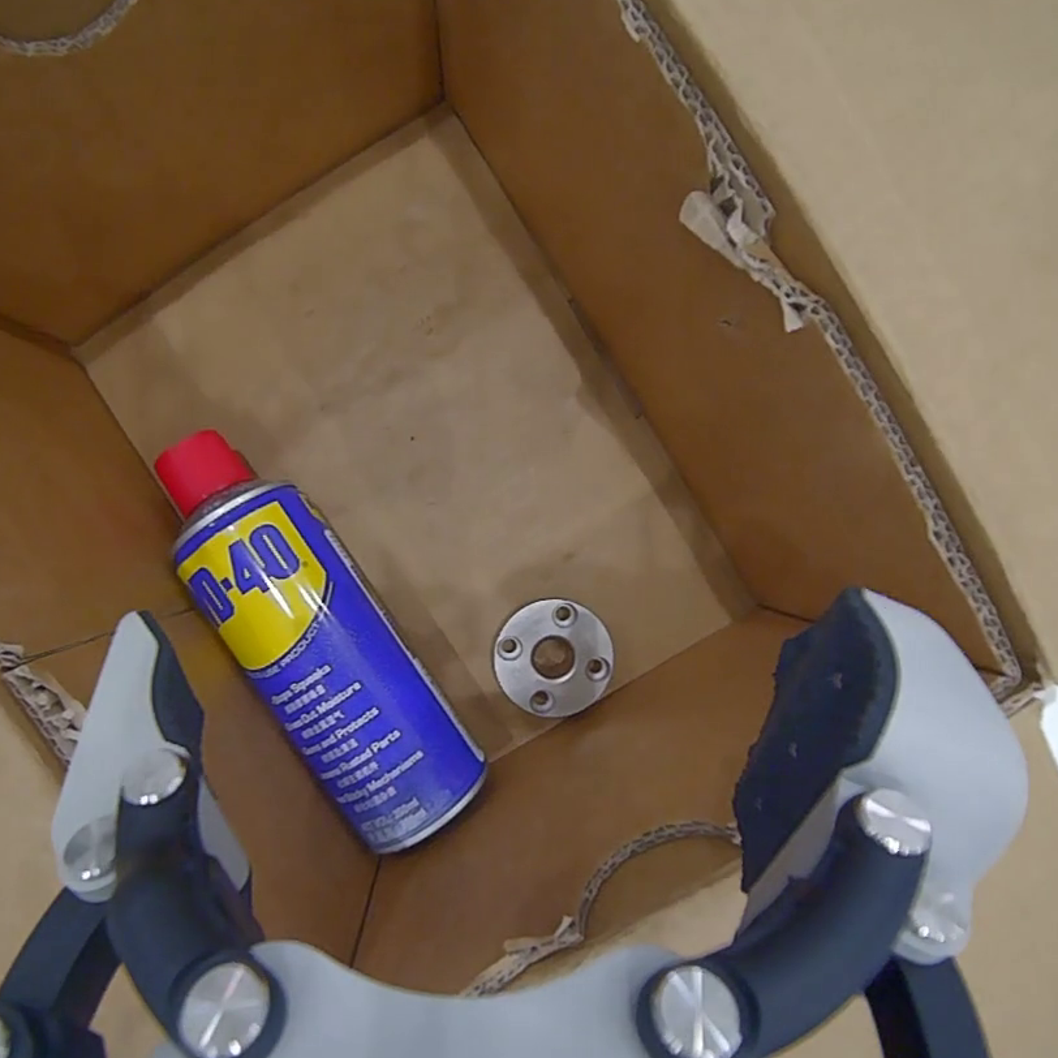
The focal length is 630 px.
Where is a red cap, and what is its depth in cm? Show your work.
Position in the image: (202, 471)
Edge pixels: (164, 489), (235, 449)
Apparent size = √((235 − 164)² + (489 − 449)²) = 81 px
Real size ≈ 3.3 cm
Depth = focal length × real size ÷ apparent size = 630 × 3.3 ÷ 81 = 25.7 cm
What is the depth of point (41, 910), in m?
0.16
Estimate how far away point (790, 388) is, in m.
0.17
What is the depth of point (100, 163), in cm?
21.5
